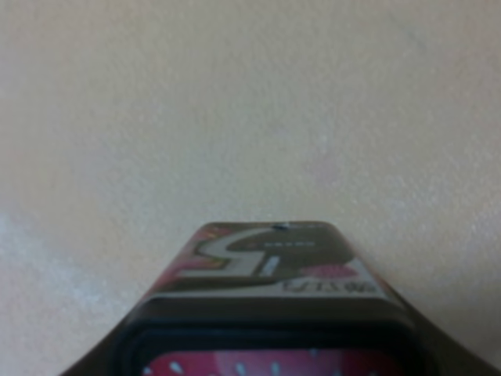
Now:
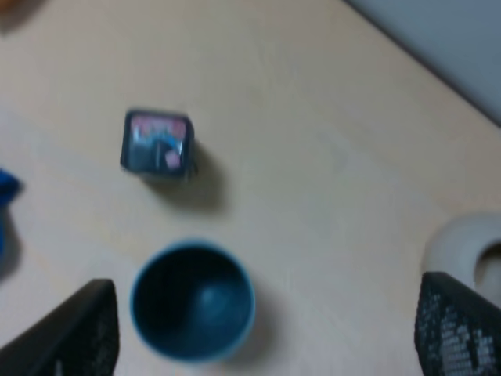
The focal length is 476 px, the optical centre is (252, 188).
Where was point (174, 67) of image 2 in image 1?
[318, 45]
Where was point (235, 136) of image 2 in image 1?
[457, 224]
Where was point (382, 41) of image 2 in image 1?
out of view
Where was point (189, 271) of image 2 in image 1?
out of view
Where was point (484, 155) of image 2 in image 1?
out of view
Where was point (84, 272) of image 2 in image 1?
out of view
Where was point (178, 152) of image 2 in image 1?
out of view
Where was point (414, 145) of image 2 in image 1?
out of view
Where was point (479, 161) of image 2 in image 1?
out of view
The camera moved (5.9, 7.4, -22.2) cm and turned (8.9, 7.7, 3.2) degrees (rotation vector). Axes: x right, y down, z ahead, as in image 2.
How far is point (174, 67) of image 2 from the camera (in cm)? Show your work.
Same point in image 1: (318, 45)
Lens distortion: small
Without the rotation = (318, 45) rotated by (-8.9, -7.7, -3.2) degrees = (247, 122)
Disparity in x = 247 - 174 = 73 px
Pixels from centre = 247 - 252 = -5 px
Depth = (focal length * move right - pixels from centre * move ahead) / disparity = (476 * 5.9 - (-5) * (-22.2)) / 73 = (2808.4 - 111) / 73 = 2697.4 / 73 = 37.0 cm
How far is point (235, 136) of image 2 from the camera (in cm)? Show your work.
Same point in image 1: (457, 224)
Lens distortion: small
Without the rotation = (457, 224) rotated by (-8.9, -7.7, -3.2) degrees = (392, 287)
Disparity in x = 392 - 235 = 157 px
Pixels from centre = 392 - 252 = 140 px
Depth = (focal length * move right - pixels from centre * move ahead) / disparity = (476 * 5.9 - 140 * (-22.2)) / 157 = (2808.4 - (-3108)) / 157 = 5916.4 / 157 = 37.7 cm
